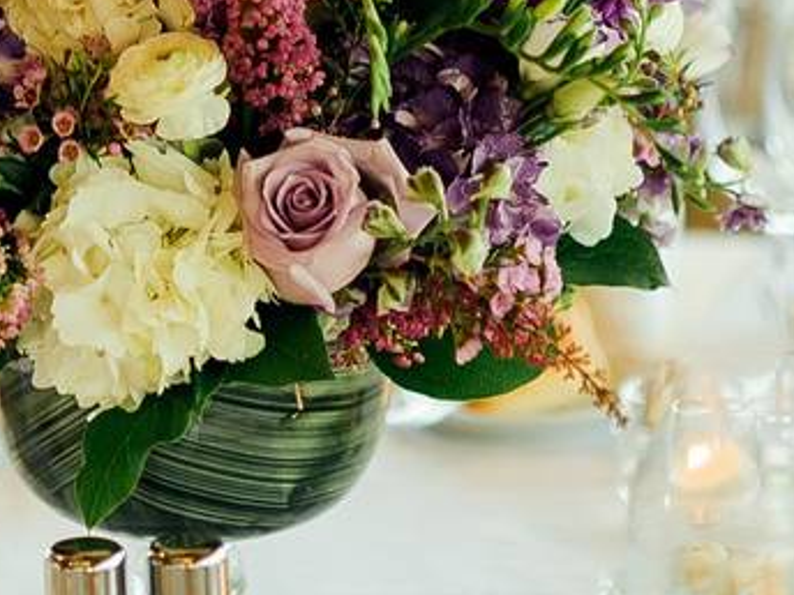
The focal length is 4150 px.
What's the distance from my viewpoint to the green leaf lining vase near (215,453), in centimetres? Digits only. 157.8
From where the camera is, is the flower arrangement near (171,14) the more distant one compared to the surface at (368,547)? No
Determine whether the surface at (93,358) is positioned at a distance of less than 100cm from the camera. No
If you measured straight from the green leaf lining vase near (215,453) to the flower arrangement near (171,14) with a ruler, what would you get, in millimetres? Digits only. 182
